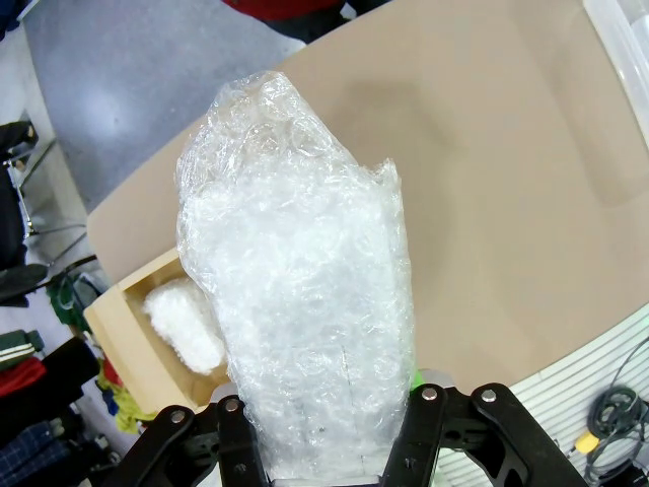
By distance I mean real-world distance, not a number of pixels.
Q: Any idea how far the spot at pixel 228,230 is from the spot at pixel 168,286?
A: It's about 479 millimeters.
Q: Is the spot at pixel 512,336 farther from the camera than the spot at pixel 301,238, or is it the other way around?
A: Probably the spot at pixel 512,336.
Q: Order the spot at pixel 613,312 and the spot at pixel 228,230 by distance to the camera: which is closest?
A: The spot at pixel 228,230 is closer.
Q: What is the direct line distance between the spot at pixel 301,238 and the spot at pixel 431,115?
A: The distance is about 428 millimeters.
